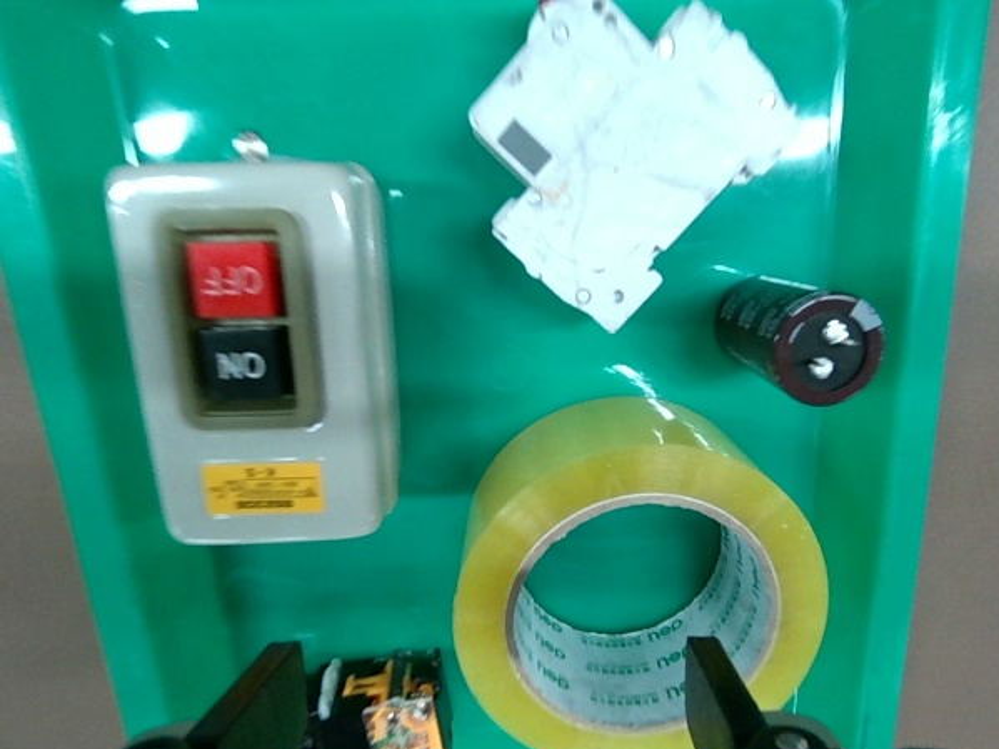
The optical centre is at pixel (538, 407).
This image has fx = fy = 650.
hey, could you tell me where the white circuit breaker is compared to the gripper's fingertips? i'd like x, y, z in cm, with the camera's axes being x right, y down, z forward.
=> (3.3, -13.0, 0.0)
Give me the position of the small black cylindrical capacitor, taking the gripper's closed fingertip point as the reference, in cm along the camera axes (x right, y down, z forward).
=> (7.8, -8.0, 0.1)
